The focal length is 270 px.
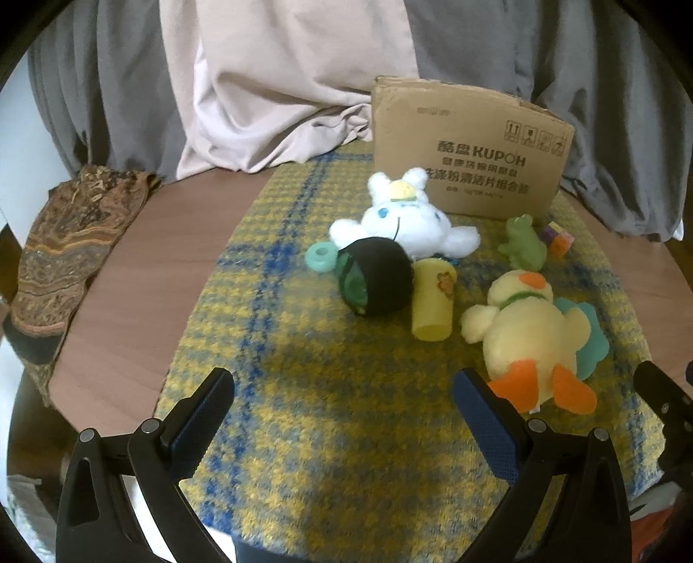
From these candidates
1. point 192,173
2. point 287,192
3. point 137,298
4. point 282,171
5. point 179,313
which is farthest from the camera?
point 192,173

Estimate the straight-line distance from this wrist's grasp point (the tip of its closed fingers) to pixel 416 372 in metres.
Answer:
0.079

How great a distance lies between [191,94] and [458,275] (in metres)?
0.590

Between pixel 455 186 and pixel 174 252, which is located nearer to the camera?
pixel 455 186

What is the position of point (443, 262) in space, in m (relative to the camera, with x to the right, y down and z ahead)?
(0.078, -0.025, 0.202)

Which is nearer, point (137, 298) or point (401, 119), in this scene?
point (401, 119)

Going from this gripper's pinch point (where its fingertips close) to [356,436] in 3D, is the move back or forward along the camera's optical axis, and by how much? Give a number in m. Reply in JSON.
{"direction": "forward", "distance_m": 0.029}

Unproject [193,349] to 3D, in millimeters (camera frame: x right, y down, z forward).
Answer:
(-136, 49, 211)

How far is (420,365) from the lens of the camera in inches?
7.41

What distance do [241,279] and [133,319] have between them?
15.3 centimetres

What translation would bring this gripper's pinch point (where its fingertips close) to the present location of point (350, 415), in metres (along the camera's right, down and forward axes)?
(0.004, 0.047, 0.039)

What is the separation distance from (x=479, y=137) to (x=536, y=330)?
0.660 ft

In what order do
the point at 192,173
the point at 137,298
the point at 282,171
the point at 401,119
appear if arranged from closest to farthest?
the point at 401,119 → the point at 137,298 → the point at 282,171 → the point at 192,173

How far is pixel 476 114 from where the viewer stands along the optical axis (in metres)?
0.194

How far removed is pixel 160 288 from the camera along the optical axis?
0.886 feet

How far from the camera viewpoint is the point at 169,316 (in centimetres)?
24.0

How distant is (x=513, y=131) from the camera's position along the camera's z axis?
195 mm

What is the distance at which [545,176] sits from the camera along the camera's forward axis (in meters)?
0.223

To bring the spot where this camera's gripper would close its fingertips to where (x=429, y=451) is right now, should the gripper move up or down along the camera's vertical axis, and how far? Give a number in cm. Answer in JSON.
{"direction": "down", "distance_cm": 6.9}

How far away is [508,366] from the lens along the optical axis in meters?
0.132

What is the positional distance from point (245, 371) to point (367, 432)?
0.104m

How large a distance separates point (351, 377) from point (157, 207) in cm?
50.2

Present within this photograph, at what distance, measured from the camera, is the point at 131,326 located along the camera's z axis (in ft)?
0.777

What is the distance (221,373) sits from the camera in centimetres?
9.8

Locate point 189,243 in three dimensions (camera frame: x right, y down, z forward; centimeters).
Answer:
(-21.3, -7.1, 31.9)

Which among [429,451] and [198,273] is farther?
[198,273]

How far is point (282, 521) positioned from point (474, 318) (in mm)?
194
